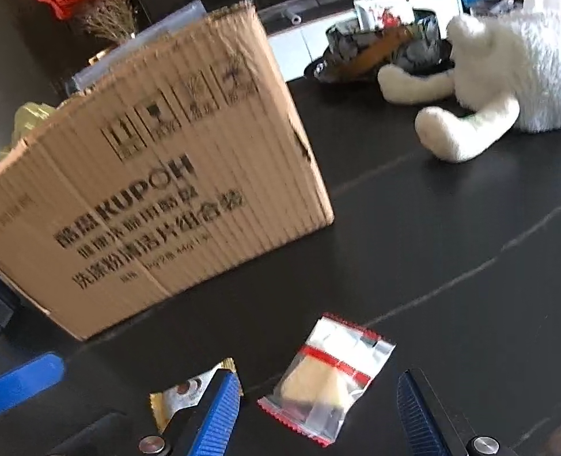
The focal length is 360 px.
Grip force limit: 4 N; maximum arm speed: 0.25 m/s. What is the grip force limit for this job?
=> The grip force limit is 4 N.
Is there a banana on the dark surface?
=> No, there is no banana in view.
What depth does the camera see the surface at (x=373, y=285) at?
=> 8 inches
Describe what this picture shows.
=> A gripper with blue-padded fingers reaches over a dark surface holding two small wrapped packets, a printed carton and a fluffy white stuffed toy.
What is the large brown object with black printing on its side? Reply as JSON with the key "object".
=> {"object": "cardboard box"}
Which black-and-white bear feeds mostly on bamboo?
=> The giant panda
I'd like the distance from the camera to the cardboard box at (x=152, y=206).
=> 8 inches
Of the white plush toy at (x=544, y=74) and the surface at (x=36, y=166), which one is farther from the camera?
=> The white plush toy at (x=544, y=74)
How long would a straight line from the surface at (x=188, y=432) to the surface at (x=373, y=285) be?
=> 6 inches
